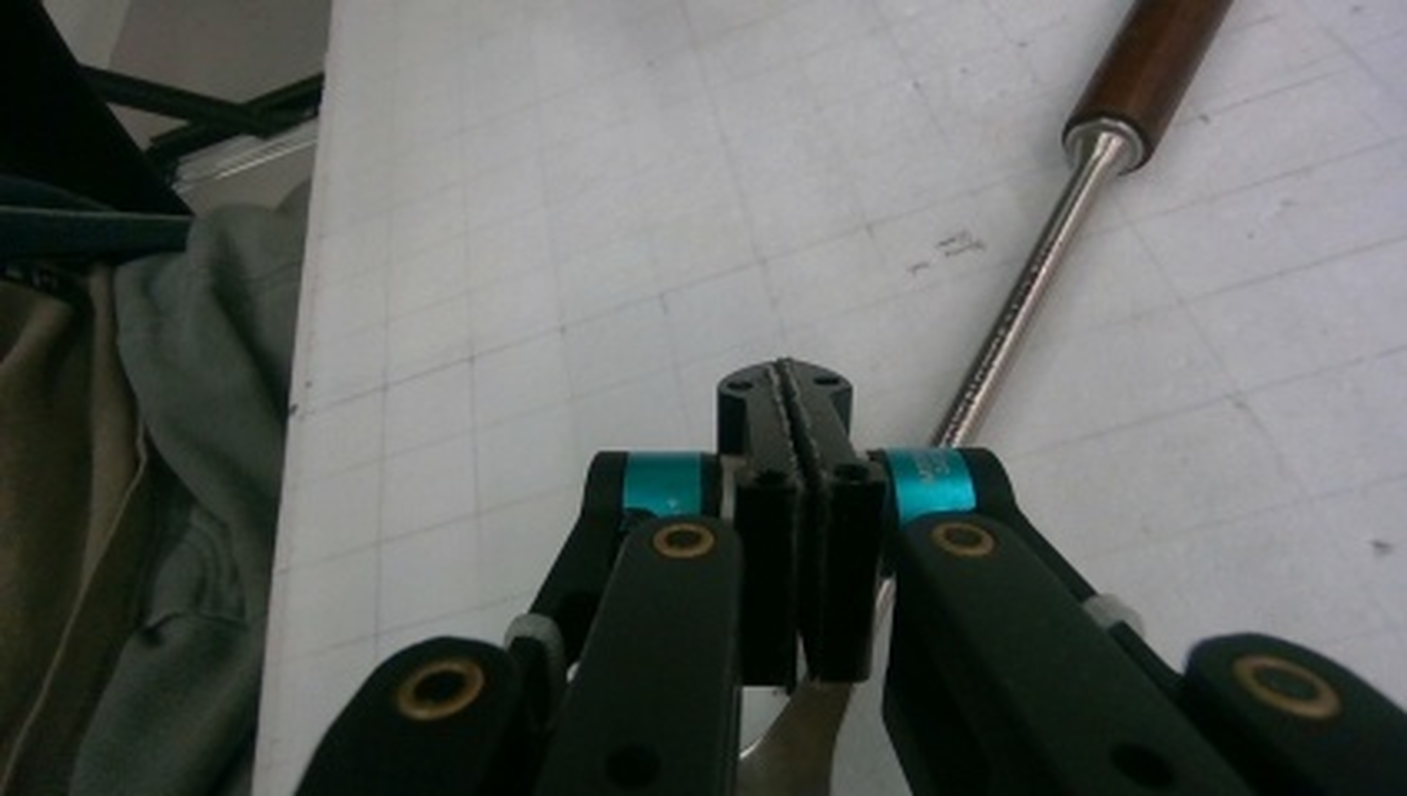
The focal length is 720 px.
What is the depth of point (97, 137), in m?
0.39
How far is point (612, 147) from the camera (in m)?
0.19
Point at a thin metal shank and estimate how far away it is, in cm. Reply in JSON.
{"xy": [1100, 147], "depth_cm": 13.8}
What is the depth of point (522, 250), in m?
0.18
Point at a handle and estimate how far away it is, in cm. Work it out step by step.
Pixel: (1136, 91)
Endpoints: (1109, 49), (1185, 89)
Span in the image = √((1185 - 1109)² + (89 - 49)²) = 86 px
Actual span ≈ 1.6 cm
Depth = focal length · actual span / span in the image = 720 · 1.6 / 86 = 13.4 cm
